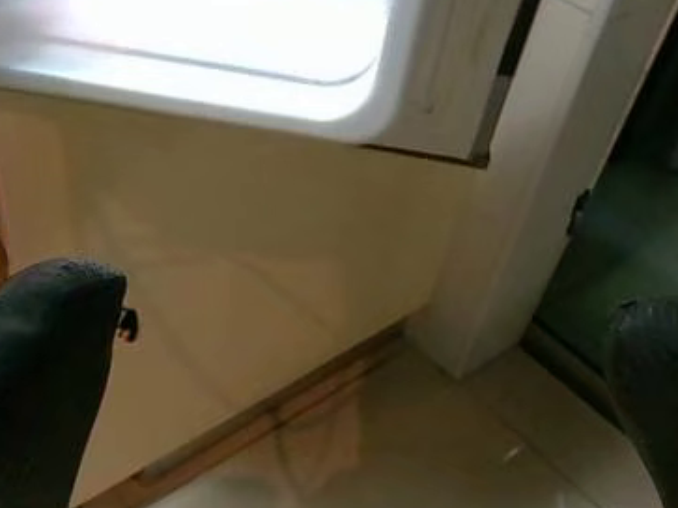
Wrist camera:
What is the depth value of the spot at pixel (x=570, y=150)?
0.861 metres or so.
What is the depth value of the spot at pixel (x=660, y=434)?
0.091 metres or so.
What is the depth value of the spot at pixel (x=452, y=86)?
0.282 metres or so.
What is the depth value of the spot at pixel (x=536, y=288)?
1.058 metres or so.
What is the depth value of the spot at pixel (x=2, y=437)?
0.065 metres or so.
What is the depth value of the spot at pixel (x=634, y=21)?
0.773 metres or so.
